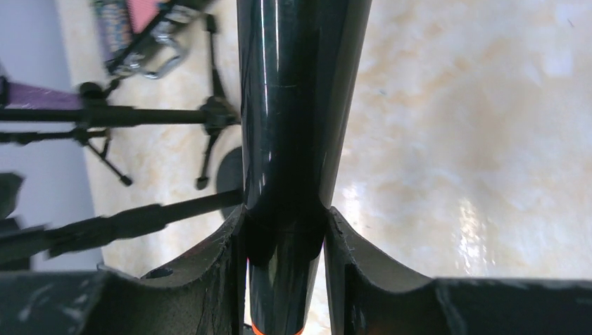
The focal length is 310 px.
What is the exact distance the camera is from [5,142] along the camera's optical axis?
0.476 metres

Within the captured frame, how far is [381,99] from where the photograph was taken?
0.787 ft

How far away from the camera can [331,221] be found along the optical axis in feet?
0.391

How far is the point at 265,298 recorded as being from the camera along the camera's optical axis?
5.20 inches

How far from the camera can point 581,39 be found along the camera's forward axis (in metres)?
0.162

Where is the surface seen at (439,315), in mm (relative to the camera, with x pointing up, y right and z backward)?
(-18, 18, -37)

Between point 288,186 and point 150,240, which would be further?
point 150,240

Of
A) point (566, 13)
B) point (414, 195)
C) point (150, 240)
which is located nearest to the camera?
point (566, 13)

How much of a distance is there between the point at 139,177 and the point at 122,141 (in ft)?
0.294

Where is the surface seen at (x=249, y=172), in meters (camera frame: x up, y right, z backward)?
(-0.002, -0.016, -0.104)

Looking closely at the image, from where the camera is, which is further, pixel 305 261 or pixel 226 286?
pixel 305 261

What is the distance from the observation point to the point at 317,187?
102 millimetres

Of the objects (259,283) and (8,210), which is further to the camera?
(8,210)

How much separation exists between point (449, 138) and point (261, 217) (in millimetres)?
161

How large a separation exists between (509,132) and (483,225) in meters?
0.064

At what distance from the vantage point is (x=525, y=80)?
179 mm

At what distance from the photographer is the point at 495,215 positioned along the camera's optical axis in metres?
0.198

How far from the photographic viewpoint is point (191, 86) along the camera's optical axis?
409 millimetres

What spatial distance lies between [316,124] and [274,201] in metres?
0.031

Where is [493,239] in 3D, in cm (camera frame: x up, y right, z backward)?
(-4.8, 13.2, -20.0)

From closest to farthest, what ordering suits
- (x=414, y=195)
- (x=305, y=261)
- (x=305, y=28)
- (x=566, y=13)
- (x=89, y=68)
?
(x=305, y=28)
(x=305, y=261)
(x=566, y=13)
(x=414, y=195)
(x=89, y=68)

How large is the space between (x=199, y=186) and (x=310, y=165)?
339 mm

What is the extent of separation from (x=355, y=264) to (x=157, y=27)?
15.79 inches
